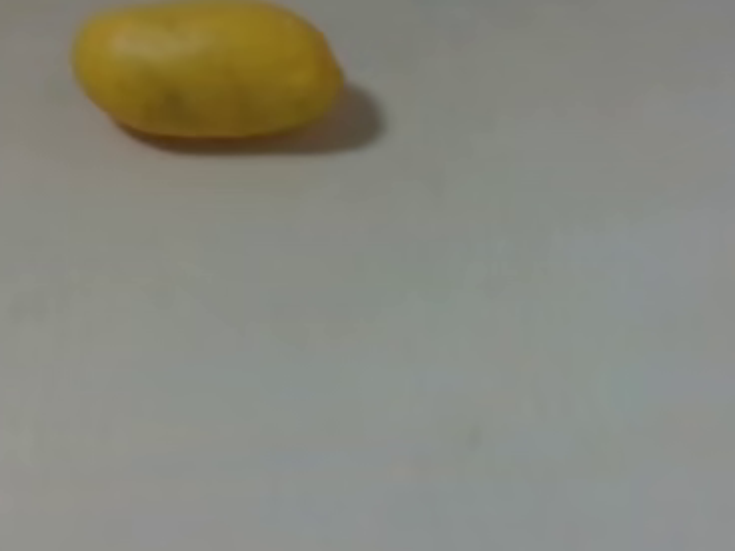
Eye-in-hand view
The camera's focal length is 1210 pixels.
the spot at <20, 6> depth (from camera) (centimetres): 64.2
the spot at <236, 276> distance to camera (centimetres): 51.1
camera range to the spot at <228, 178> (centimetres): 55.3
the spot at <54, 364> depth estimate (centimetres): 47.9
